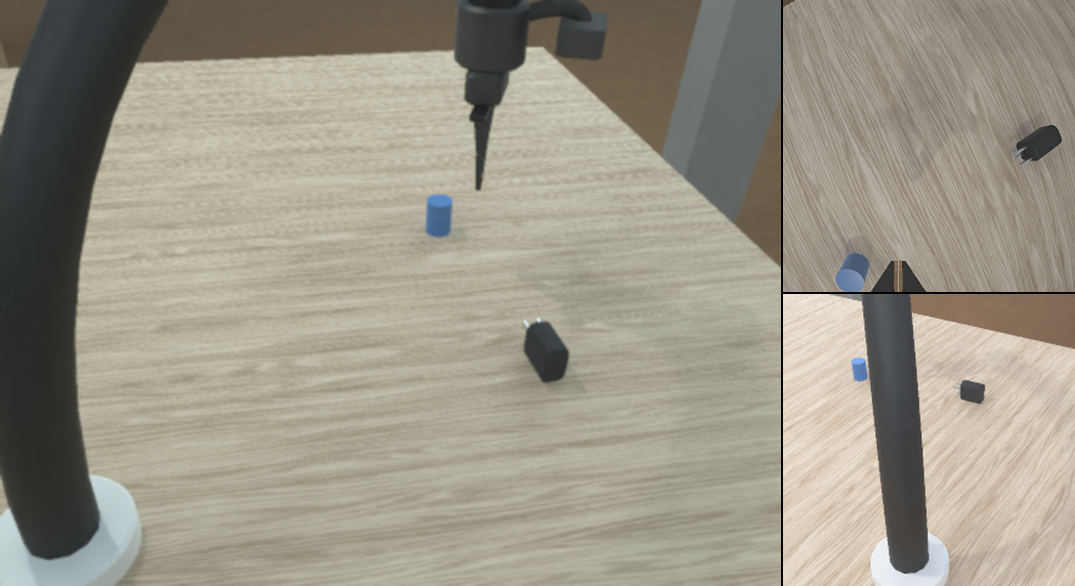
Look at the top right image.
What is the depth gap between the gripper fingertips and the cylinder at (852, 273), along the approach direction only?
4.5 centimetres.

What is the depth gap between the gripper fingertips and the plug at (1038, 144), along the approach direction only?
4.6 centimetres.

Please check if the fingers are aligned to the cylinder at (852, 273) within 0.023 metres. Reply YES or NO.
NO.

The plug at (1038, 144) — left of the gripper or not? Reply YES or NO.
NO.

